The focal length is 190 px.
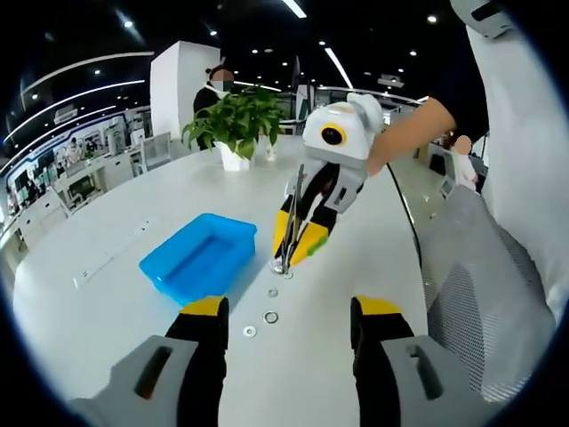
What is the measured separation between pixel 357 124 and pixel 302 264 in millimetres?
221

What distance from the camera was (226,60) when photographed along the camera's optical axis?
2.954 metres

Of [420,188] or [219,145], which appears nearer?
[219,145]

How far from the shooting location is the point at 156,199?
0.498 meters

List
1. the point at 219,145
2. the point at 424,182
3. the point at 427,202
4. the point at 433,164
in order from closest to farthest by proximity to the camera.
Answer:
the point at 219,145
the point at 427,202
the point at 424,182
the point at 433,164

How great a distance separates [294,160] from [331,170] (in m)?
0.674

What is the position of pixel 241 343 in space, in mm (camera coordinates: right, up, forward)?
(-55, -150, 175)

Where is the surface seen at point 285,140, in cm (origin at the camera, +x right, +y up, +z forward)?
(-2.3, 62.1, 148.6)

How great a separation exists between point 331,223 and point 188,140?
0.588 metres

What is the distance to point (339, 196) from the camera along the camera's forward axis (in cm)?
19.4

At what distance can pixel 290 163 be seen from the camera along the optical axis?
2.685ft

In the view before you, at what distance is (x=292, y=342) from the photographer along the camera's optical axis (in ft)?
0.596

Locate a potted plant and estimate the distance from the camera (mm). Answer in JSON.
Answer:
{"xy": [236, 124], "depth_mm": 571}

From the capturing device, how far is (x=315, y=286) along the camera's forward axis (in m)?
0.258

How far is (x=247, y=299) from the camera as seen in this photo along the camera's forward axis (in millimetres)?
234

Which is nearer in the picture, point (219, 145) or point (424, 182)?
point (219, 145)

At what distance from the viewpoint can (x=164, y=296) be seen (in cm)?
21.6

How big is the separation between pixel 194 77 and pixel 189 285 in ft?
11.460
